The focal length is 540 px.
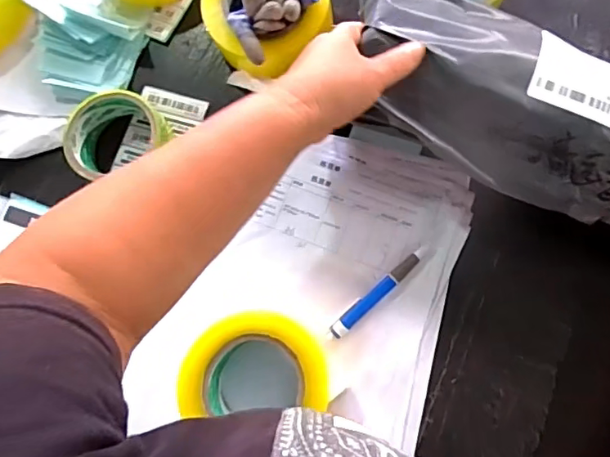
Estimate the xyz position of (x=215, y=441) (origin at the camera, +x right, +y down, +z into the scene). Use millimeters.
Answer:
(-40, 97, 263)

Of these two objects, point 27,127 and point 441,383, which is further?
point 27,127

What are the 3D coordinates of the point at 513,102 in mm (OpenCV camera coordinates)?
(168, -101, 411)

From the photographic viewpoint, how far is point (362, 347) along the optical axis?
19.50 inches

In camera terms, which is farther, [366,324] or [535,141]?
[366,324]

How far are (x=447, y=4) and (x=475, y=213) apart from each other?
19.4cm

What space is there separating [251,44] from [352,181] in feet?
0.520

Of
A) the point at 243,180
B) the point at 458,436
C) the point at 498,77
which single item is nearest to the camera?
the point at 243,180

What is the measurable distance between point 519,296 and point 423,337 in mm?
98

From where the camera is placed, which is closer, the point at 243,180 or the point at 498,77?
the point at 243,180

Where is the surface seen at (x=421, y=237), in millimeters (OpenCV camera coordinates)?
(110, 8, 495)

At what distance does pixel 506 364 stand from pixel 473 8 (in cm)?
32.1

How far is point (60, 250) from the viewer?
0.305 metres

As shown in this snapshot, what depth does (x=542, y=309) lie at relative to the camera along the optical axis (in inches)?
19.06

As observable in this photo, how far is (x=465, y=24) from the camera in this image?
1.420 ft

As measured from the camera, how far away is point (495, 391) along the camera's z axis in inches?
19.00

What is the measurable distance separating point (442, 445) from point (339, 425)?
0.220m

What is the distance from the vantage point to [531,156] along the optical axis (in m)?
0.429

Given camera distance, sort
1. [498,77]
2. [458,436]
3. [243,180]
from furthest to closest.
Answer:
[458,436], [498,77], [243,180]

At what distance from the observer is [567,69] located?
0.410 m

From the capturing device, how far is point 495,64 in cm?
41.0

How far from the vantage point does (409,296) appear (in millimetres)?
495

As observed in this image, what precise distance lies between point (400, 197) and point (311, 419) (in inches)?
10.32
